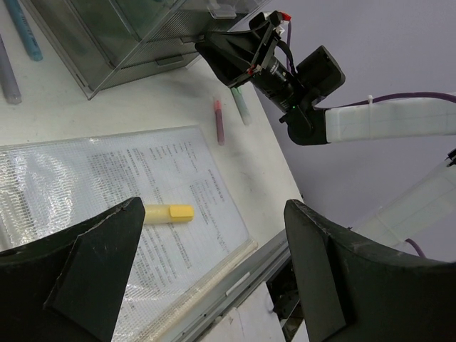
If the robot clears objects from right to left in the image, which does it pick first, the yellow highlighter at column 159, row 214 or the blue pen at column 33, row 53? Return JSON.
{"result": "the yellow highlighter"}
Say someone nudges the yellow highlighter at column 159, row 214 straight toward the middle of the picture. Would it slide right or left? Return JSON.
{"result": "right"}
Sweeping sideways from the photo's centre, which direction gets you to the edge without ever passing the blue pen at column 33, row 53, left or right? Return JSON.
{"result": "right"}
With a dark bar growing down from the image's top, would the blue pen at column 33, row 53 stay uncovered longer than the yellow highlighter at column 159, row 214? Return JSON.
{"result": "no"}
